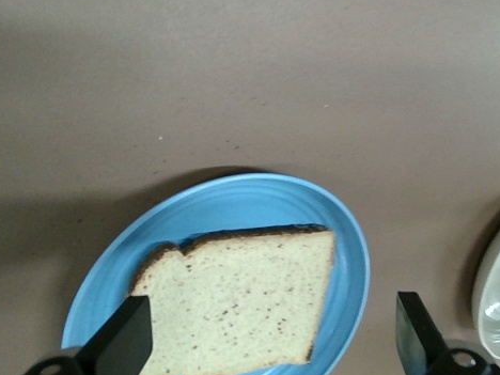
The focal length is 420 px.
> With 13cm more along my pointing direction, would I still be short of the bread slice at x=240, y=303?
no
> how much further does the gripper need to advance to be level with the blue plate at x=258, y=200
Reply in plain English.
The approach-axis offset between the TCP and the blue plate at x=258, y=200 is 10.5cm.
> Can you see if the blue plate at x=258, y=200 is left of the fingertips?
yes
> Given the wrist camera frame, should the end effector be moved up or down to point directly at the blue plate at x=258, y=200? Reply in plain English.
Going by the hand-eye camera, the hand must shift toward the blue plate at x=258, y=200 up.
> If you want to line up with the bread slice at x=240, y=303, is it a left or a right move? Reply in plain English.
To grasp the bread slice at x=240, y=303, the jaws have to slide left.
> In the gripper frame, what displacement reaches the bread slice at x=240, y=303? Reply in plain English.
In the gripper's own frame, the offset from the fingertips to the bread slice at x=240, y=303 is 2.9cm left, 4.7cm down and 9.6cm forward.
